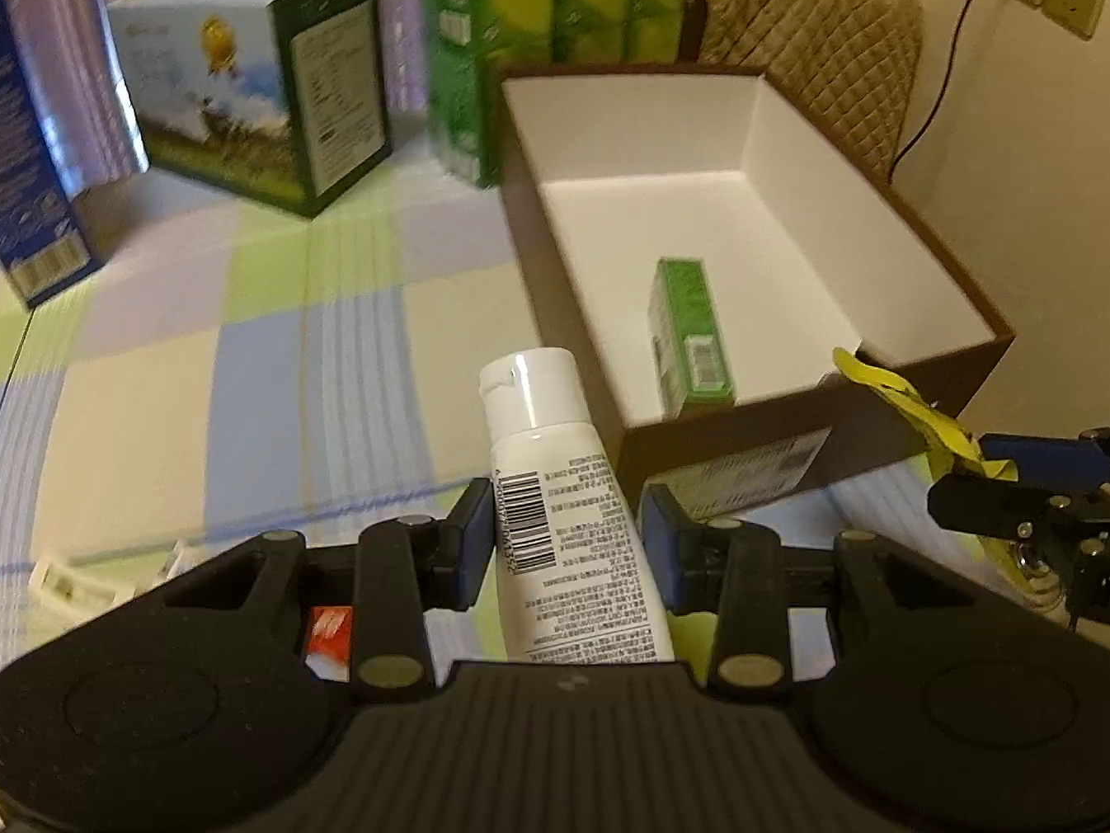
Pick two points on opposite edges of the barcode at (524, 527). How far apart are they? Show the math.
Real size ~ 2.3 cm
Edge pixels: (514, 474), (532, 570)
Size in the image = sqrt((532 - 514)**2 + (570 - 474)**2) = 98 px
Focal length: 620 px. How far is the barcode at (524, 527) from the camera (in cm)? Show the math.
Distance = focal length * real size / size in the image = 620 * 2.3 / 98 = 14.6 cm
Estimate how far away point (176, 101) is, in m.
0.46
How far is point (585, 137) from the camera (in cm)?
51.6
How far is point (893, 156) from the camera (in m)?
0.85
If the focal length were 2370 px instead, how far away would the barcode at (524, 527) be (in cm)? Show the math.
Distance = focal length * real size / size in the image = 2370 * 2.3 / 98 = 55.6 cm
